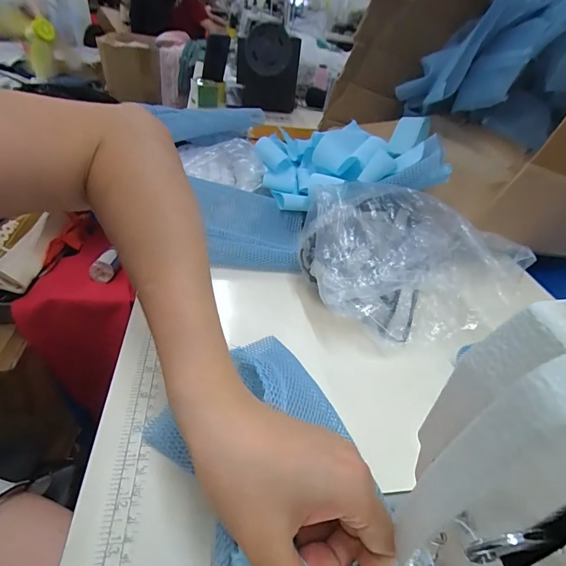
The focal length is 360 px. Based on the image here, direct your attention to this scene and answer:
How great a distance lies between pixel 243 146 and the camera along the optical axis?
55.4cm

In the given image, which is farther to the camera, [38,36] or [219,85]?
[38,36]

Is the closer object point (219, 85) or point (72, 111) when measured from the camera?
point (72, 111)

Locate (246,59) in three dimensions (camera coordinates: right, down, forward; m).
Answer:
(-0.098, -0.595, 0.955)

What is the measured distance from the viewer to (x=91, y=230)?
74.5 centimetres

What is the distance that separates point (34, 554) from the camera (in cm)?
33.6

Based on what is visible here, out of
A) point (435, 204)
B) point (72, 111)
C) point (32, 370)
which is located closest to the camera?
point (72, 111)

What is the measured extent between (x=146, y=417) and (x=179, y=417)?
12.2 cm

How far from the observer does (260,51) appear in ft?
3.02

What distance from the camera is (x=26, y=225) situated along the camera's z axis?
70.6cm

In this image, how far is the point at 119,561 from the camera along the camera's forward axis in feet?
0.70

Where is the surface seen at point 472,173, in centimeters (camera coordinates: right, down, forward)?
(31.4, -18.1, 59.5)

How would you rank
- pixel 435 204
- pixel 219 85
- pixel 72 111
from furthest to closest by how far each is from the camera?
pixel 219 85 → pixel 435 204 → pixel 72 111

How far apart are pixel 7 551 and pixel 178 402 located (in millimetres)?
308

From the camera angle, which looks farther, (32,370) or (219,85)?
(219,85)

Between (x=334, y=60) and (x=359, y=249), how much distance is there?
6.224ft

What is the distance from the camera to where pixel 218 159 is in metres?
0.56

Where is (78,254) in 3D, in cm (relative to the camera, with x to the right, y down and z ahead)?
(-38.6, -5.4, 67.9)

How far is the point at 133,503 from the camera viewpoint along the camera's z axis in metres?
0.24

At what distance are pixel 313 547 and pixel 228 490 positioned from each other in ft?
0.23

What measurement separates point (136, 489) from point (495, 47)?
2.294ft

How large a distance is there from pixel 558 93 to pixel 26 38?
7.014 feet

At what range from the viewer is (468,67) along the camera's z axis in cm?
52.5
